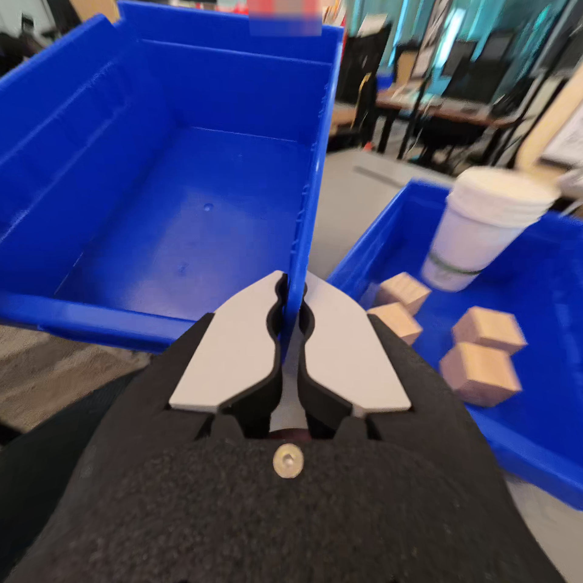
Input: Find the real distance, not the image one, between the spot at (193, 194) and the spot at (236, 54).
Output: 0.139 metres.
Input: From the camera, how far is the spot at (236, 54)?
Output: 0.239 metres.
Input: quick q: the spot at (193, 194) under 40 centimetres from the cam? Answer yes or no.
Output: Yes.
